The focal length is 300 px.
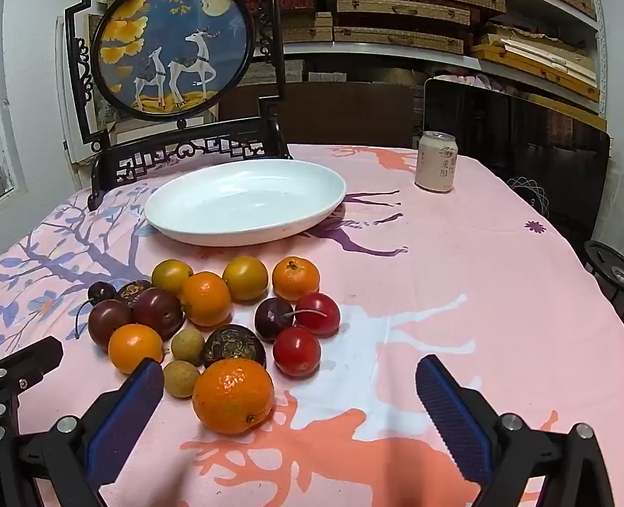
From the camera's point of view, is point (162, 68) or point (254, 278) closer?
point (254, 278)

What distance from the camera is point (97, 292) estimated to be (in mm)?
218

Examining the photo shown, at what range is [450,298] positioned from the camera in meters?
0.24

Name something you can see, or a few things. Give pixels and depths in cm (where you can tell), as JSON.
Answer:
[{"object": "fruits", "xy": [206, 298], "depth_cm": 20.3}, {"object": "small tan fruit", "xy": [181, 378], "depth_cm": 15.9}, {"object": "pink cloth", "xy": [468, 296], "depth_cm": 24.1}, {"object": "white plate", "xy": [178, 227]}]

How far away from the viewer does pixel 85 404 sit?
0.15m

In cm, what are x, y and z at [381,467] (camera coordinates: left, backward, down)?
(-3.9, -12.9, 11.3)

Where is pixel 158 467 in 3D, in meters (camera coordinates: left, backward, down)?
(0.084, -0.120, 0.118)

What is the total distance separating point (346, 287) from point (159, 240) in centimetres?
22.6

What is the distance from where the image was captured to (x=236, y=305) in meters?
0.24

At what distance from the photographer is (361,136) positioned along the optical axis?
1.16m

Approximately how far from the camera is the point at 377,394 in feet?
0.56

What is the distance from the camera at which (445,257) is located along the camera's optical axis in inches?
11.49

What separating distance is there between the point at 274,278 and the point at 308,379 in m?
0.09

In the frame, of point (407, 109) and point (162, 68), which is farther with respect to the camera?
point (407, 109)

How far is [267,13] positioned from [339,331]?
54.8cm

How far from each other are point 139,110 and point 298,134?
0.83 metres

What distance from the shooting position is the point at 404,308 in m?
0.23

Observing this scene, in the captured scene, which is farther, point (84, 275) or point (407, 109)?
point (407, 109)
